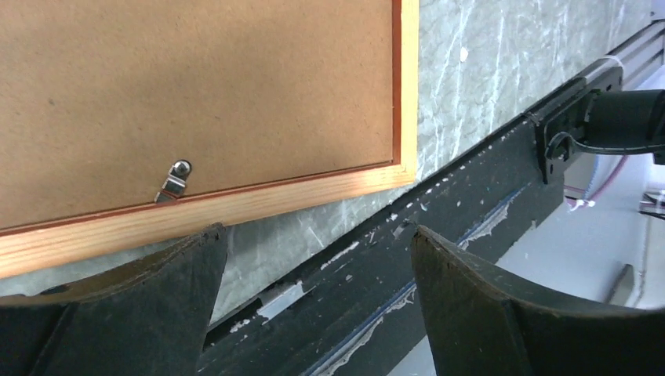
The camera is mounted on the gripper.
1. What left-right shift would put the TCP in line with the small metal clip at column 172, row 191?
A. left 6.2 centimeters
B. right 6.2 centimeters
A.
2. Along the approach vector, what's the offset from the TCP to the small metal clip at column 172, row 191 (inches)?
0.3 inches
